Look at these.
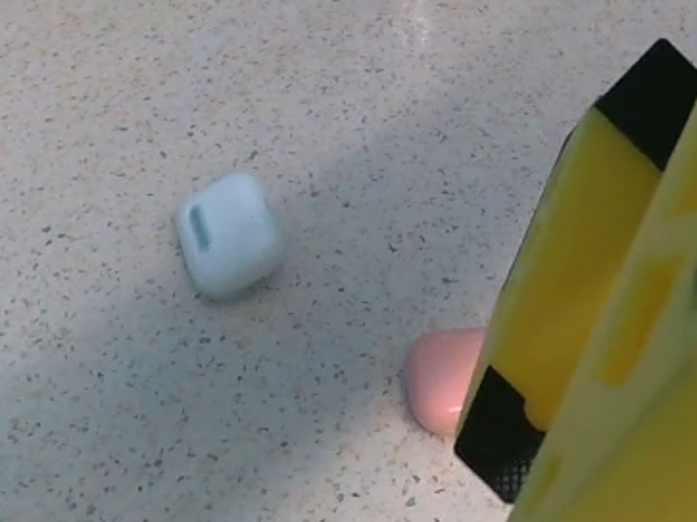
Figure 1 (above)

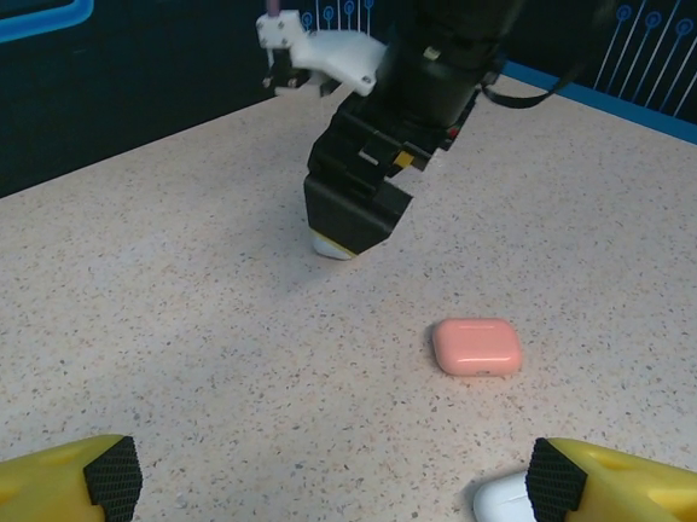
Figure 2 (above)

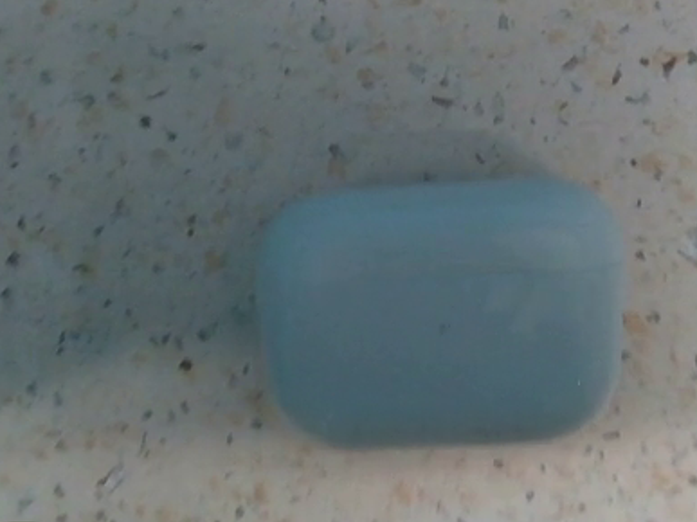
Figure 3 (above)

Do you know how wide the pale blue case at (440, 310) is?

roughly 59 mm

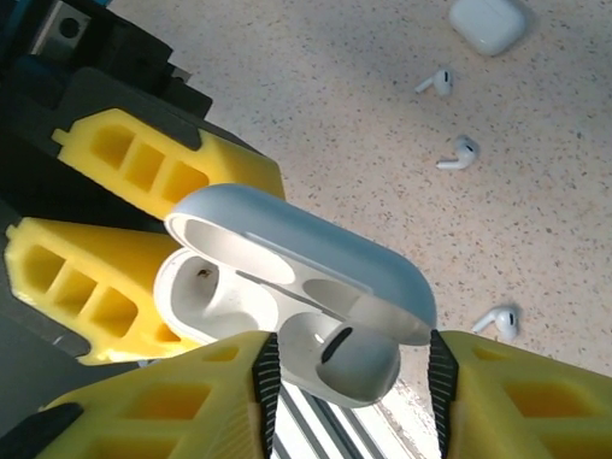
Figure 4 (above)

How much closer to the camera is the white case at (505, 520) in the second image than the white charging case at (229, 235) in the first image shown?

93 mm

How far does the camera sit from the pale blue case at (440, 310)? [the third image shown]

roughly 110 mm

